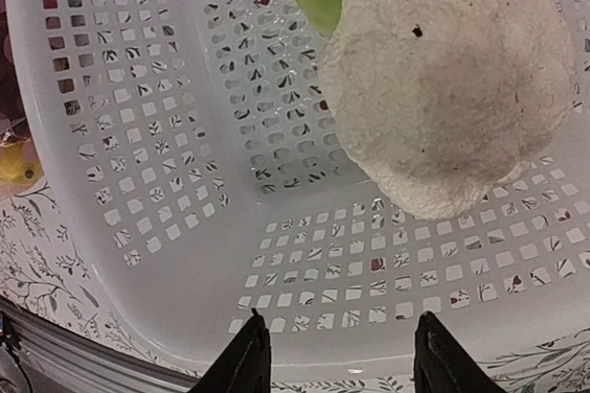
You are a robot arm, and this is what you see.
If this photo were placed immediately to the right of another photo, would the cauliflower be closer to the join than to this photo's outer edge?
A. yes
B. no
B. no
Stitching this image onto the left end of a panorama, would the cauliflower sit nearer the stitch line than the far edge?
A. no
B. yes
B. yes
